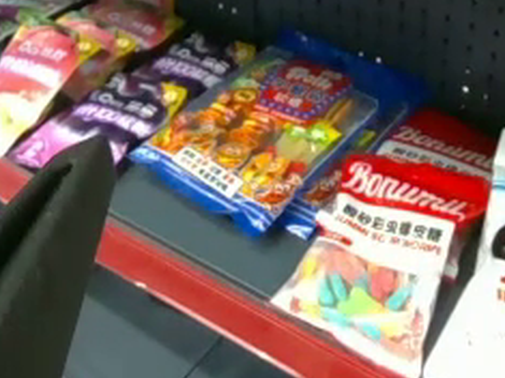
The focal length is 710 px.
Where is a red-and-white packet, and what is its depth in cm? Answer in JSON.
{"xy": [359, 291], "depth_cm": 54.5}
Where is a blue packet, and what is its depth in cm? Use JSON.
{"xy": [254, 138], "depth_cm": 65.0}
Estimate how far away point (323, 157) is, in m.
0.63
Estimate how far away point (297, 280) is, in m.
0.56
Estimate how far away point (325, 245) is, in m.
0.57
